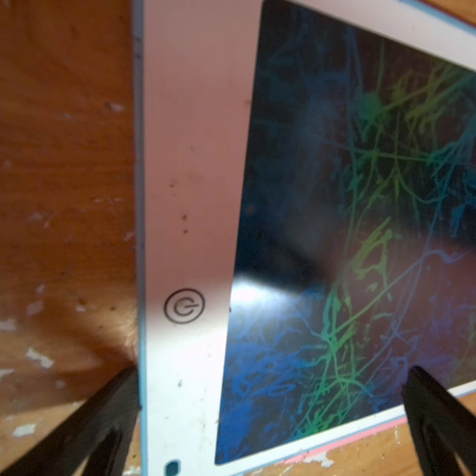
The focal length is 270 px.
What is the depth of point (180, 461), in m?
0.114
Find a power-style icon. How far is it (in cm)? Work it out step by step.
Position in the image: (185, 303)
Edge pixels: (170, 319), (198, 292)
Apparent span = sqrt((198 - 170)**2 + (319 - 292)**2) = 39 px
Actual span ~ 1.3 cm
Depth = focal length * actual span / apparent span = 270 * 1.3 / 39 = 9.0 cm
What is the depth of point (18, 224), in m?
0.067
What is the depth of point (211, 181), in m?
0.078
